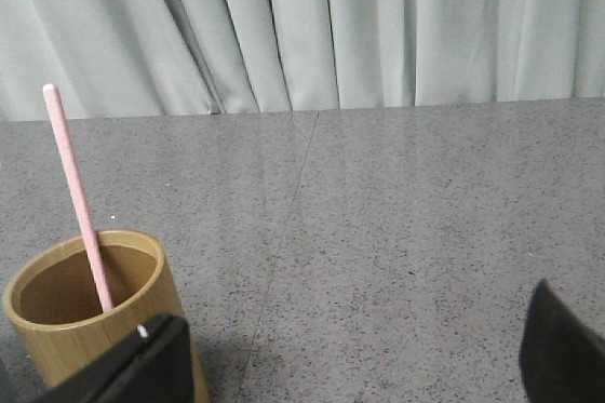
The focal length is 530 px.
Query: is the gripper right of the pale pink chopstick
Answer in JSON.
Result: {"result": true}
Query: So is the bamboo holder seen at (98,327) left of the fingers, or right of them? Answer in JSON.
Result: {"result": "left"}
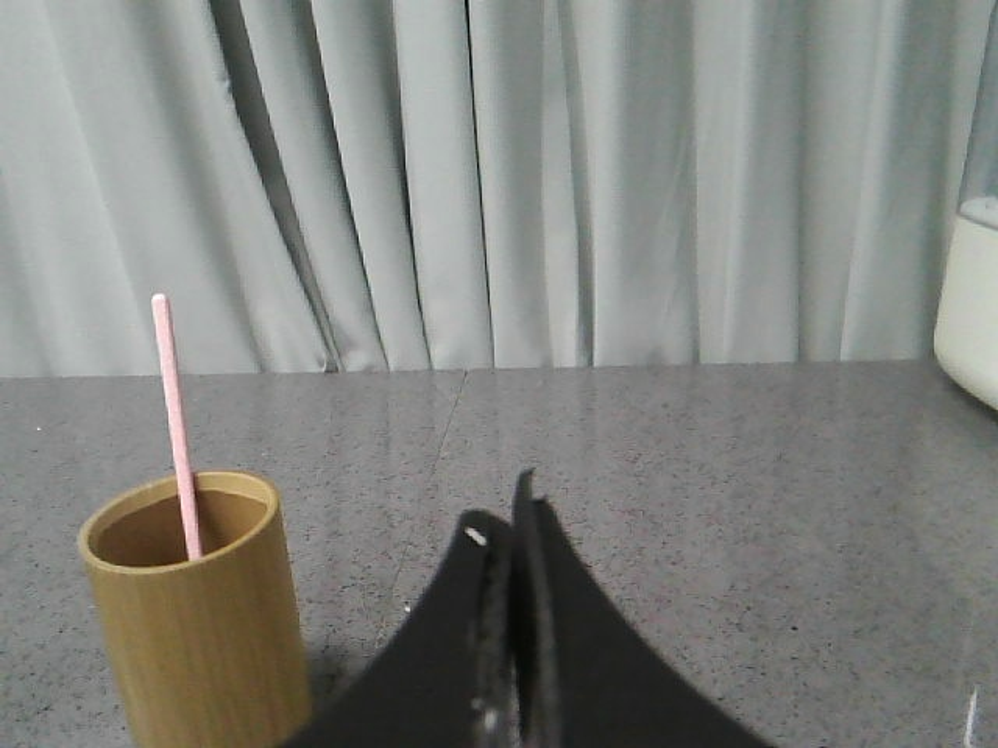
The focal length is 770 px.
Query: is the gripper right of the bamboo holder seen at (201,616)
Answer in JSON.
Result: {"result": true}
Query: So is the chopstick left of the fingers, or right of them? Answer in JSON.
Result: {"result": "left"}
